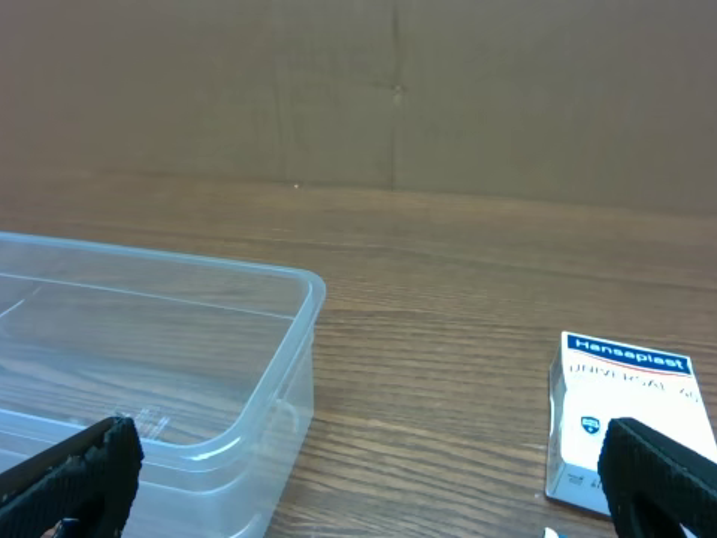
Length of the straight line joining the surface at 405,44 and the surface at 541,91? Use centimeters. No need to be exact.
16 cm or so.
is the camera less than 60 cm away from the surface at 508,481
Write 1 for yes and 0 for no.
1
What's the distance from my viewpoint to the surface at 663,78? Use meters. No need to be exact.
The depth is 0.50 m.
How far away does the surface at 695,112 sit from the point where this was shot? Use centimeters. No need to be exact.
It's roughly 51 cm from the lens.
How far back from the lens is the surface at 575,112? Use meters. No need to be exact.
0.54 m from the camera.
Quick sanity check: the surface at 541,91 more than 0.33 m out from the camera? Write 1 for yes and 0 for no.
1
